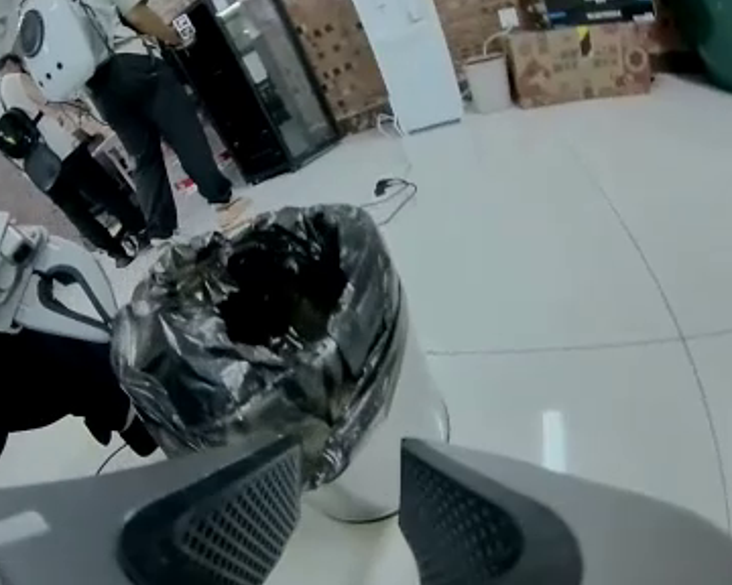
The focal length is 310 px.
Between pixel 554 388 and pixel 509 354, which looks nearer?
pixel 554 388

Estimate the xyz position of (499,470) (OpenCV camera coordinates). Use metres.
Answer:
(0.038, 0.051, 0.078)

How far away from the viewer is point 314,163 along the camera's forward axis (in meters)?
1.603

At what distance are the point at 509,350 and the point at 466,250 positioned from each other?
10.47 inches

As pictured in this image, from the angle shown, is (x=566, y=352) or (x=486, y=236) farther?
(x=486, y=236)

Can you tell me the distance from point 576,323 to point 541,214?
0.313 metres

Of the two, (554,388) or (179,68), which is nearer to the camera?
(554,388)

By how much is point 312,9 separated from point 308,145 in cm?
78.0

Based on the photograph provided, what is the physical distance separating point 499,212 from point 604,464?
56.8cm

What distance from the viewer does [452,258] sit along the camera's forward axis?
638 millimetres

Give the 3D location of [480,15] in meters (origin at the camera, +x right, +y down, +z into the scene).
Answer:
(0.592, -1.388, 1.176)

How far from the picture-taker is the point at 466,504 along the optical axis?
7.2 cm

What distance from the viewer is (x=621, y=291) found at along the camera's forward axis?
428 millimetres

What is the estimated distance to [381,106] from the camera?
1.641 meters

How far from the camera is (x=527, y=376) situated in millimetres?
402

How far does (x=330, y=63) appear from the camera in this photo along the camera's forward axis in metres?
1.517

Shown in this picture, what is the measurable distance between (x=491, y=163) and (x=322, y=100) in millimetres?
1205

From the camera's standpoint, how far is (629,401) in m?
0.318

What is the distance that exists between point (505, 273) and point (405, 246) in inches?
10.00

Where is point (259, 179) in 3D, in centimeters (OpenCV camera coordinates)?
(-65.3, -69.6, 175.7)

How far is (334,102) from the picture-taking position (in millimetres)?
1685

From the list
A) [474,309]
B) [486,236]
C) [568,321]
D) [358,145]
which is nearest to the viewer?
[568,321]

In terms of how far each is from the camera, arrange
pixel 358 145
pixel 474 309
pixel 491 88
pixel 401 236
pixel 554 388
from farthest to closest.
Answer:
pixel 358 145 > pixel 491 88 > pixel 401 236 > pixel 474 309 > pixel 554 388
